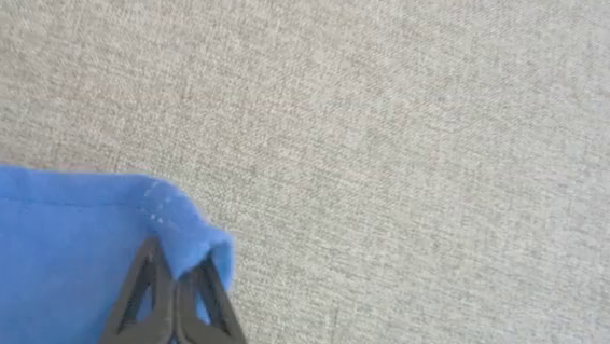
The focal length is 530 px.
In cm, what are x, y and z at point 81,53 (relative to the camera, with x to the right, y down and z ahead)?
(-5.7, -3.2, 13.2)

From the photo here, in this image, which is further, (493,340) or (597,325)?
(597,325)

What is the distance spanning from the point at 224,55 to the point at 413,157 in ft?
0.21

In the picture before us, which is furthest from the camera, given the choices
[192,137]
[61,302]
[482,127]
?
[482,127]

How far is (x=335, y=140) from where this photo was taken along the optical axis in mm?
162

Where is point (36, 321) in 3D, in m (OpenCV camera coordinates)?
(-0.059, 0.034, 0.109)

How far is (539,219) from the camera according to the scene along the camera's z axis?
0.19 metres

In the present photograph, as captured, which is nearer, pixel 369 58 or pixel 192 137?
pixel 192 137

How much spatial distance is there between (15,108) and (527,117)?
0.16 metres

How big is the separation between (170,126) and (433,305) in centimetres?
9.2

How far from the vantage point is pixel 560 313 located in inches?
7.45

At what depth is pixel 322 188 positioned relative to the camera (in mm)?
158

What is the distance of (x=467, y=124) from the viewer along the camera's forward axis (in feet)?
0.61

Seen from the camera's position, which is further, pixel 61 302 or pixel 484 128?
pixel 484 128

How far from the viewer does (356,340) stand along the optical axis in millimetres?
154

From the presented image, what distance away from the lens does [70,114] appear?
0.419ft

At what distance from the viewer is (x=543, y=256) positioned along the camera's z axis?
0.624 feet

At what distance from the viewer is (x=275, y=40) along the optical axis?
0.524 feet

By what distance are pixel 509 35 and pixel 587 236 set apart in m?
0.07

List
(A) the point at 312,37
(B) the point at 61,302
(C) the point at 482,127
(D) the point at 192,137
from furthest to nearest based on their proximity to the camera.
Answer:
1. (C) the point at 482,127
2. (A) the point at 312,37
3. (D) the point at 192,137
4. (B) the point at 61,302

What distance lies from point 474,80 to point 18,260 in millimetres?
150

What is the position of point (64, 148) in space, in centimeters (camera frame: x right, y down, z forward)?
(-5.9, -0.6, 12.5)

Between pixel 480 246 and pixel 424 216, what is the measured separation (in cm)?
2.1
